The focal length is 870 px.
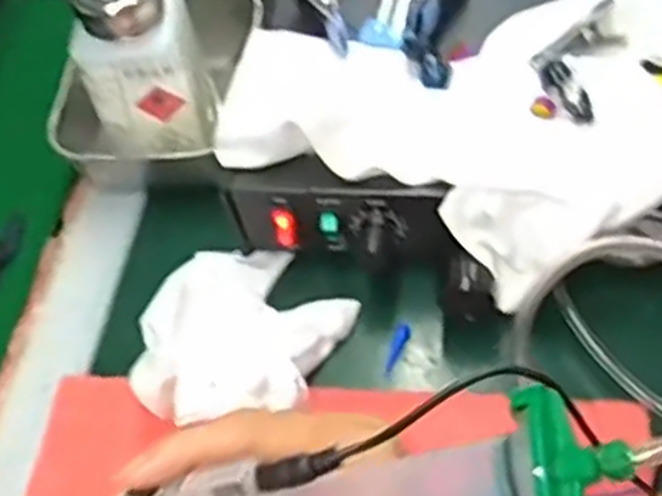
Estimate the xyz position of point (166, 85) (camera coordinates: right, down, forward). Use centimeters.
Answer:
(-7.9, -7.9, 42.9)

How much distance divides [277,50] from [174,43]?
6.1 cm

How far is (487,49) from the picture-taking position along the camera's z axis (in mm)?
441

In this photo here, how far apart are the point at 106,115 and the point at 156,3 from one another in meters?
0.07

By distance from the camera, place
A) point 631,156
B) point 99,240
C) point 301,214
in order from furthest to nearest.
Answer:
point 99,240
point 301,214
point 631,156

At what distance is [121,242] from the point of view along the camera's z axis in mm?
480

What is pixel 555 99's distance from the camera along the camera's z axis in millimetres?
406

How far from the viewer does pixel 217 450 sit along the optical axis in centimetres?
26.7

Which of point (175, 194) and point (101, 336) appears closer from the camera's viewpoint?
point (101, 336)

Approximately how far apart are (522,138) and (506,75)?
4.1 centimetres

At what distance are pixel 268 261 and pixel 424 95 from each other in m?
0.12

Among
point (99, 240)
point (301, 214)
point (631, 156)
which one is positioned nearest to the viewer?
point (631, 156)

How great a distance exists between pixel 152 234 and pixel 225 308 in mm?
89

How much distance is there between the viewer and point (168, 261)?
466 millimetres

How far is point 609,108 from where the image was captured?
0.40 meters

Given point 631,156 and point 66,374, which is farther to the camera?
point 66,374

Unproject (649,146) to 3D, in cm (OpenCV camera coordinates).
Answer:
(14.6, -4.6, 38.8)

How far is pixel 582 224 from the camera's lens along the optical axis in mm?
397

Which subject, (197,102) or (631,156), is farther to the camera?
(197,102)

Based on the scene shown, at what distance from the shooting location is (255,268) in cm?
45.1

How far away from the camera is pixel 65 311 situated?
455 mm

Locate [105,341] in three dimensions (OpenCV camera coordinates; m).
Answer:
(-0.110, 0.046, 0.442)

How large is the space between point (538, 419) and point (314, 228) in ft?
0.72
